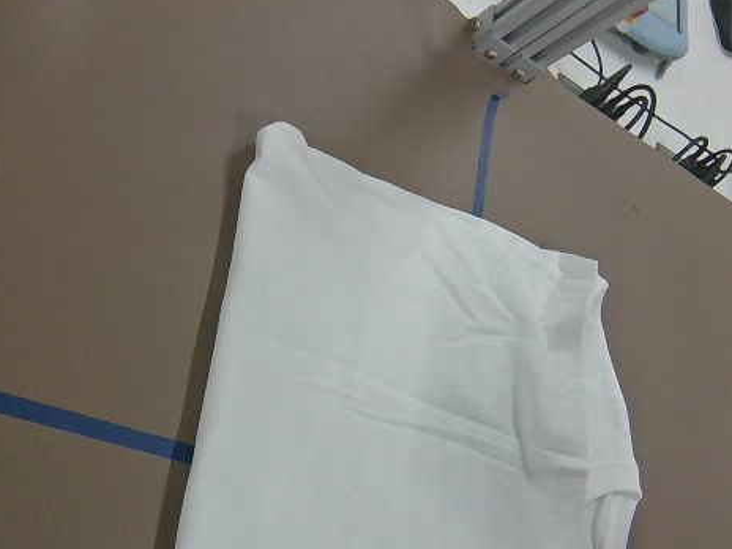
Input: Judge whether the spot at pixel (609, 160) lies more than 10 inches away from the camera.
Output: Yep.
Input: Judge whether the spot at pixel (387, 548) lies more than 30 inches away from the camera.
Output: Nope.
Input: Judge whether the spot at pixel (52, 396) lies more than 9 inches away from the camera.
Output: Yep.
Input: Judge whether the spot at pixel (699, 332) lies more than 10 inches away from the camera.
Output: Yep.
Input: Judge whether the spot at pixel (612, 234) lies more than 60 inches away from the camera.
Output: Nope.
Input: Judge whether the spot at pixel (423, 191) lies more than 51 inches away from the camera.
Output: Nope.
